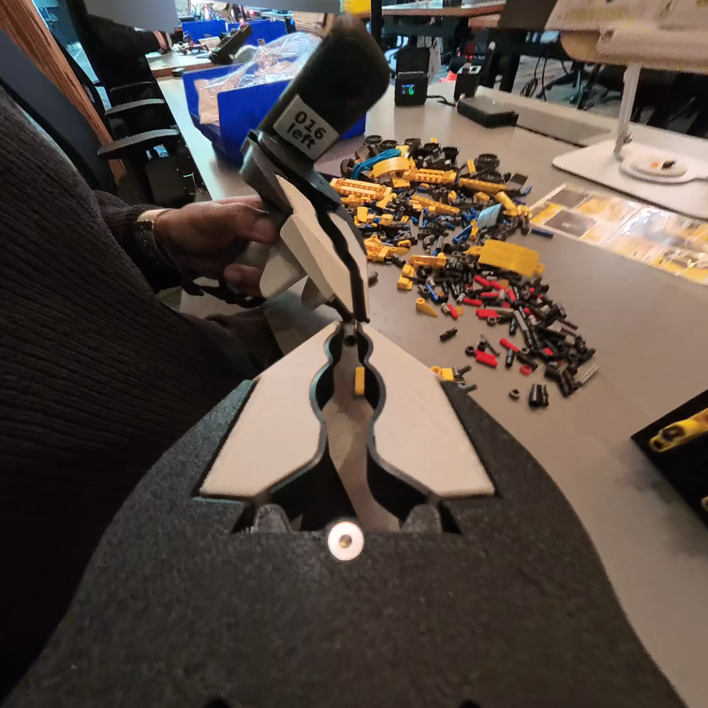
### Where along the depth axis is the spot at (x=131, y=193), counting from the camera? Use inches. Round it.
About 45 in

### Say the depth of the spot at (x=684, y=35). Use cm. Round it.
About 29 cm

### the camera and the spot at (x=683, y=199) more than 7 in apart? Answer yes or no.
Yes

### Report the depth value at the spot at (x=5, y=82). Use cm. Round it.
About 74 cm

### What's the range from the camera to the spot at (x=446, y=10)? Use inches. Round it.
About 74 in

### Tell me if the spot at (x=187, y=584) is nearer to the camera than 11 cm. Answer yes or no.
Yes

